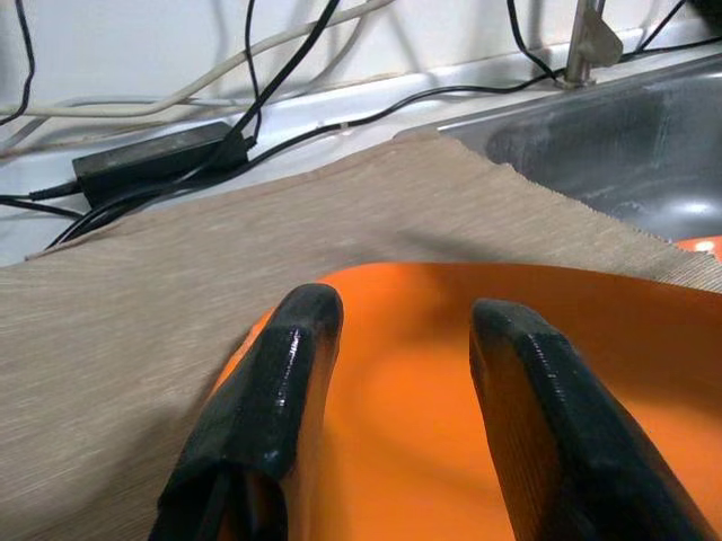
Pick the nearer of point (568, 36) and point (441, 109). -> point (441, 109)
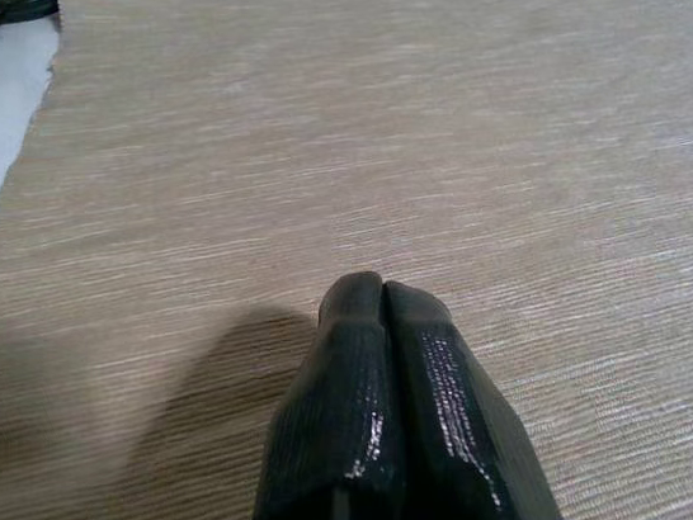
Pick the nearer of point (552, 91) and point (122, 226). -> point (122, 226)
